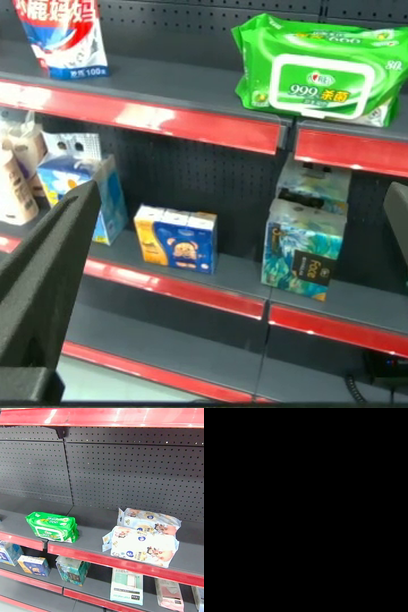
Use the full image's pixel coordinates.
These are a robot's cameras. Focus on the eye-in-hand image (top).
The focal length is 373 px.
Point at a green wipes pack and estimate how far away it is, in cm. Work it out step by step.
Pixel: (331, 63)
Edge pixels: (243, 62), (405, 78)
Span in the image = sqrt((405 - 243)^2 + (78 - 62)^2) = 163 px
Actual span: about 18.8 cm
Distance from the camera = focal length * actual span / span in the image = 373 * 18.8 / 163 = 43.0 cm
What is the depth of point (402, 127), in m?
0.47
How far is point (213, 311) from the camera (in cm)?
109.2
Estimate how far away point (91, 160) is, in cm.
73.9
